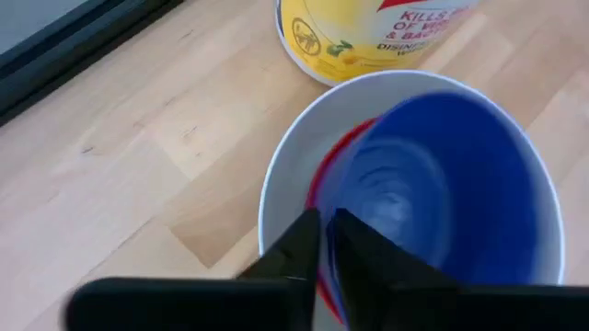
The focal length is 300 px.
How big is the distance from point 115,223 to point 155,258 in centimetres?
3.1

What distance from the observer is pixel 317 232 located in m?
0.083

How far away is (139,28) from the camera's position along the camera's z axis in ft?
0.616

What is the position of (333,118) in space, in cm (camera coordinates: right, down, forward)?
(2.0, -2.7, 16.0)

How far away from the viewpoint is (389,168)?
0.165 m

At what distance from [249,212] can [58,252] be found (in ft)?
0.349

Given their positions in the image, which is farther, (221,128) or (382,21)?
(221,128)

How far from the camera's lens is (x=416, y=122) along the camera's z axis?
147mm

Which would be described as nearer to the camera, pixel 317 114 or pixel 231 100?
pixel 317 114

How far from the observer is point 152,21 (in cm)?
19.1

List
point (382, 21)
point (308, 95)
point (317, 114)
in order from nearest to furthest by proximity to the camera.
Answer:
point (382, 21)
point (317, 114)
point (308, 95)

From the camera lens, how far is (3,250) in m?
0.158

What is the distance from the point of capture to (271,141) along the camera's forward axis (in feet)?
0.635

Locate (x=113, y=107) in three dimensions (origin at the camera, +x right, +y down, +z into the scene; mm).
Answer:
(-111, -37, 180)

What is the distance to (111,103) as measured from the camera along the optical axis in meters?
0.180

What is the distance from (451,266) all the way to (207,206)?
146mm

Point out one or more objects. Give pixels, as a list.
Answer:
- red bowl (316, 180)

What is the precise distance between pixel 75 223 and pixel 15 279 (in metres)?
0.038
